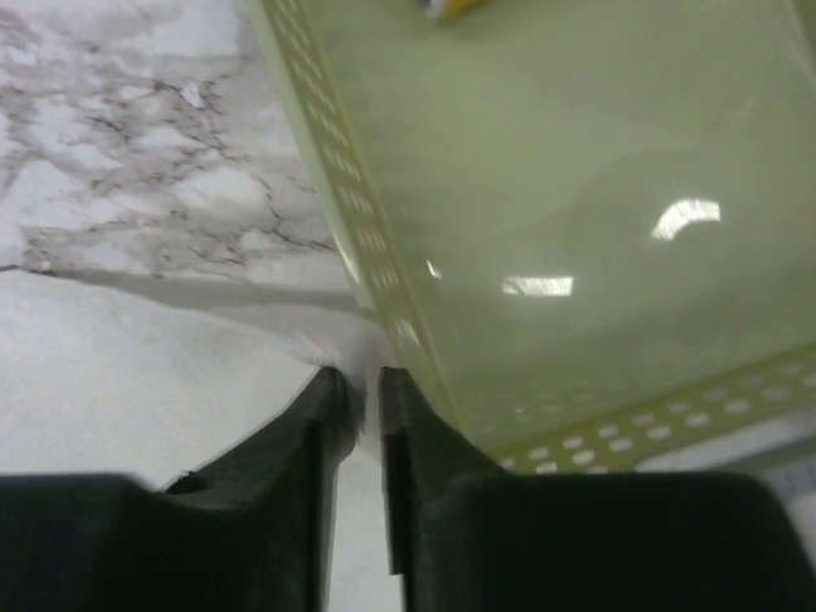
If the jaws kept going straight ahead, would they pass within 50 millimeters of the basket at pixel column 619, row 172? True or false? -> False.
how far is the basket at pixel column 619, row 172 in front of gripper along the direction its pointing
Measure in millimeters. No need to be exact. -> 113 millimeters.
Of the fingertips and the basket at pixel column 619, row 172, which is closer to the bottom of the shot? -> The fingertips.
